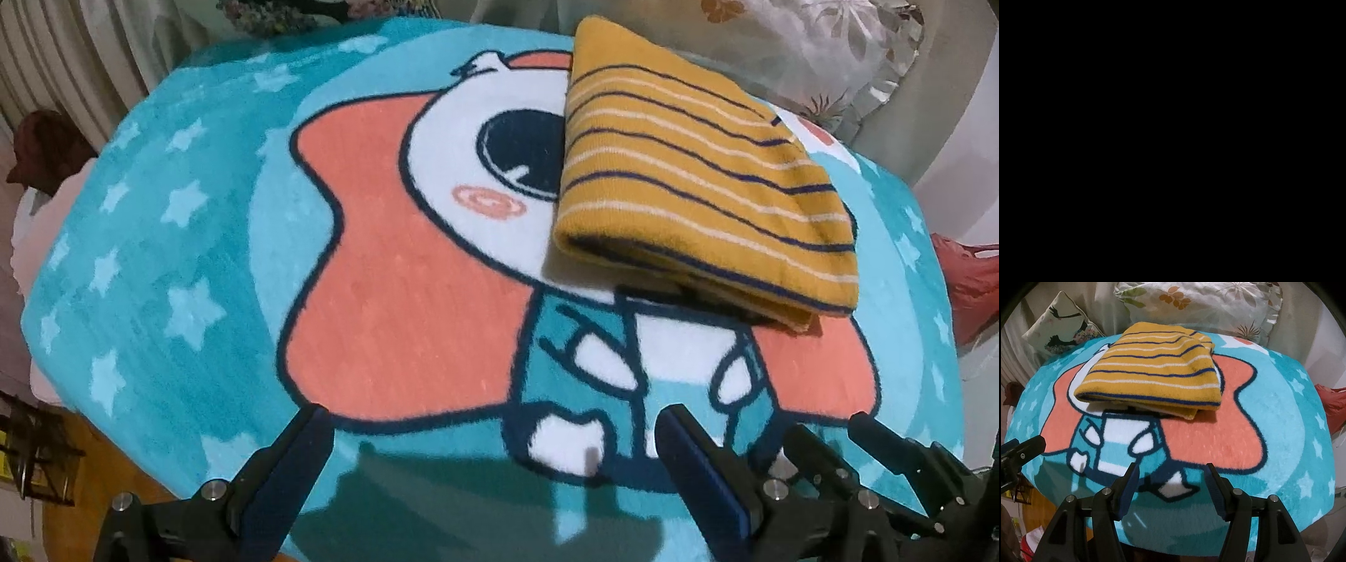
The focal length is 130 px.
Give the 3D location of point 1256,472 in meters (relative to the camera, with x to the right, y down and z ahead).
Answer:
(0.113, 0.056, 0.143)

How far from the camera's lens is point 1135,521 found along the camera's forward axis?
129 millimetres

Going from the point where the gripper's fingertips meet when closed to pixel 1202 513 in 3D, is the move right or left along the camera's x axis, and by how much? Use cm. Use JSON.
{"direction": "right", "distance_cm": 3.5}

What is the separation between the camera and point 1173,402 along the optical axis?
15.1 centimetres

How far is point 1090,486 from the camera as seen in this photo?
0.148m

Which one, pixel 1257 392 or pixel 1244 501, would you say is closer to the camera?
pixel 1244 501

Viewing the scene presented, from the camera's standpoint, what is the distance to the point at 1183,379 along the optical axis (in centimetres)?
15.7

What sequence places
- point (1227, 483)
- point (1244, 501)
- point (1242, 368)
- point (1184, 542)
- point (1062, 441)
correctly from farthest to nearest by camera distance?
point (1242, 368) → point (1062, 441) → point (1184, 542) → point (1227, 483) → point (1244, 501)

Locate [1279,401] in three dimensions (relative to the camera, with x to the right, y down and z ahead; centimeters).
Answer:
(20.7, -5.5, 18.7)

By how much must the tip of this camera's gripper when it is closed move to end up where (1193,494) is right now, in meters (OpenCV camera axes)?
(0.024, 0.040, 0.011)

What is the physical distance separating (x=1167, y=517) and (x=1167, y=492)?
1.24 inches

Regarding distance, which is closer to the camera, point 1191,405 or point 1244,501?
point 1244,501

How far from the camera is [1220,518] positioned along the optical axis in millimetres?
124

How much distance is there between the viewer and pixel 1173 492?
0.143 m

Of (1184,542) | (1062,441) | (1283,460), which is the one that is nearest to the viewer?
(1184,542)

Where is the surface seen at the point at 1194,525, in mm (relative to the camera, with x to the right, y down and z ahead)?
(26, 111, 124)

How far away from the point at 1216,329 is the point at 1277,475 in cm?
38.9

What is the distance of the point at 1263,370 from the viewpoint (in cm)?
22.0

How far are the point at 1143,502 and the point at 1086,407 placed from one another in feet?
0.633

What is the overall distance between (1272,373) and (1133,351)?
293mm

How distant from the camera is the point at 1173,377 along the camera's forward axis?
158 millimetres

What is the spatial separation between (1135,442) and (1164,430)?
1.68 inches

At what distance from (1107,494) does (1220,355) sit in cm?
31.1

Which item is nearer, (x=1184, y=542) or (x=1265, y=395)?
(x=1184, y=542)

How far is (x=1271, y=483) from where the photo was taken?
0.132 m

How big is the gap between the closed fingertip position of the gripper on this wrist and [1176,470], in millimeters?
29

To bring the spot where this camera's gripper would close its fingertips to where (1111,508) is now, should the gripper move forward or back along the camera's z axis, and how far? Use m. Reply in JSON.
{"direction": "back", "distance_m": 0.067}
